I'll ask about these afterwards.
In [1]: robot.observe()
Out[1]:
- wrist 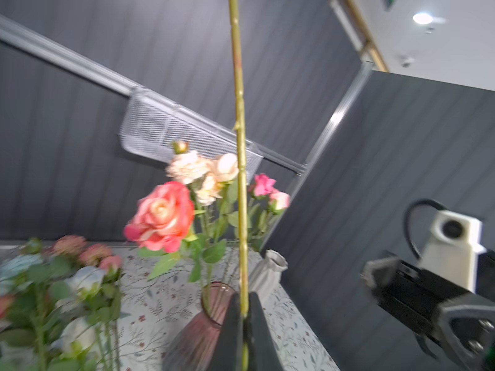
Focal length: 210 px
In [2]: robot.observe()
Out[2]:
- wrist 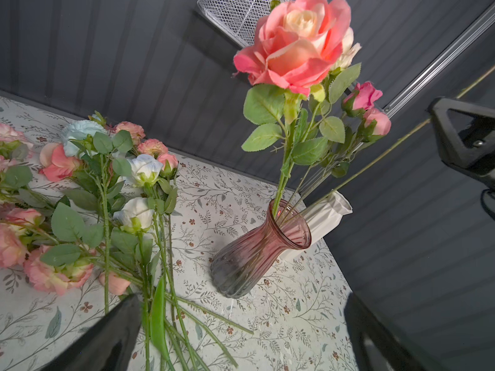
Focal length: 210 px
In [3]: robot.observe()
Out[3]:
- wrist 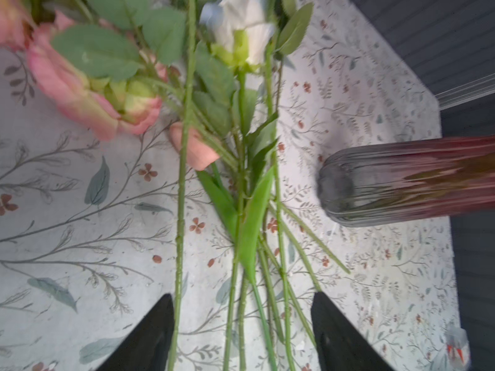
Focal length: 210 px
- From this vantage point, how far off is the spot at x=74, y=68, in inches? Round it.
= 5
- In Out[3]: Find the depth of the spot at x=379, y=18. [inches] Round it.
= 19
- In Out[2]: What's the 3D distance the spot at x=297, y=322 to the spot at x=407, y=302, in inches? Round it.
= 17
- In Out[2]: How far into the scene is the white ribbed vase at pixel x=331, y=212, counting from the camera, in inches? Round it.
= 21
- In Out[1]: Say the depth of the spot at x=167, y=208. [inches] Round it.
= 9
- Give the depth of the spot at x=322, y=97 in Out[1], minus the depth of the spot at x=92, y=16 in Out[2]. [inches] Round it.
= 17
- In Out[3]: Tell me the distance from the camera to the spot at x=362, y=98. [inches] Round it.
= 16
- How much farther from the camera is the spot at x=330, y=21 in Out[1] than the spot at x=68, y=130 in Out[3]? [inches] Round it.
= 21
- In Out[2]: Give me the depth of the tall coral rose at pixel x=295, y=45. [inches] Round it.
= 6
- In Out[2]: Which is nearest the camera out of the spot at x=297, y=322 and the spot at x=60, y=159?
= spot at x=60, y=159
